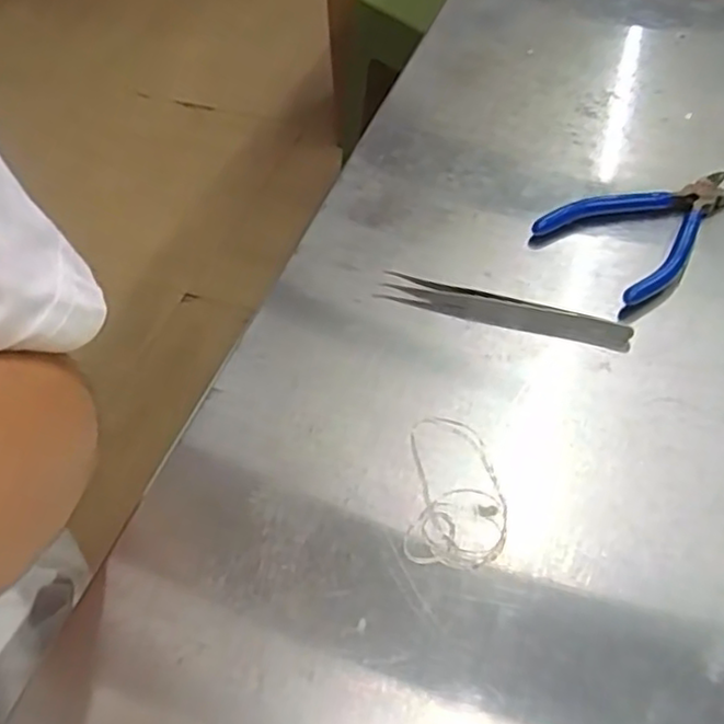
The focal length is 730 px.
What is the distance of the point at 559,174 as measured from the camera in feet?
1.472

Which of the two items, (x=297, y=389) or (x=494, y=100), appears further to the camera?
(x=494, y=100)

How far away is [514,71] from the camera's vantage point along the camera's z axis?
524mm

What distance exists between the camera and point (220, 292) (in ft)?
4.411

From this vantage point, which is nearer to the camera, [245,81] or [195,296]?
[195,296]

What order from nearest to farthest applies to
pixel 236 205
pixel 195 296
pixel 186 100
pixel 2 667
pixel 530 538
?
1. pixel 530 538
2. pixel 2 667
3. pixel 195 296
4. pixel 236 205
5. pixel 186 100

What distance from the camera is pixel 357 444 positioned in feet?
1.101

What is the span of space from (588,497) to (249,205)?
52.05 inches

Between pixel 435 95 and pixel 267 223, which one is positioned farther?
pixel 267 223

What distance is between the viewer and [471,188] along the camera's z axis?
17.49 inches

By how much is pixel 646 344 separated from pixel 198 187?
143.4cm

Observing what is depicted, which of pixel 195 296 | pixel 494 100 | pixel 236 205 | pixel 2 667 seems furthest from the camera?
pixel 236 205

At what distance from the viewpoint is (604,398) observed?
0.342 meters

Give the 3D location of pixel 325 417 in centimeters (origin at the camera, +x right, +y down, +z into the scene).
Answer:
(-1.7, 2.7, 34.6)

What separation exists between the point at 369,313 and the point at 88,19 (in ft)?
6.245

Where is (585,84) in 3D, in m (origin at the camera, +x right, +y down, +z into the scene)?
(0.155, -0.192, 0.504)

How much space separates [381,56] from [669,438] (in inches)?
38.93

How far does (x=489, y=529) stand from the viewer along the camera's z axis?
307 mm

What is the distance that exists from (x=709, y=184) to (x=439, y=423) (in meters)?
0.226

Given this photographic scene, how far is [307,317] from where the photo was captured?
15.16 inches

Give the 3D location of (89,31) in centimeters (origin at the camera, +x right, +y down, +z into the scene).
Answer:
(-69.6, -84.4, 188.0)

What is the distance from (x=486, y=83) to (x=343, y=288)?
0.723 feet

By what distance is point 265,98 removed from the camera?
169.7 centimetres
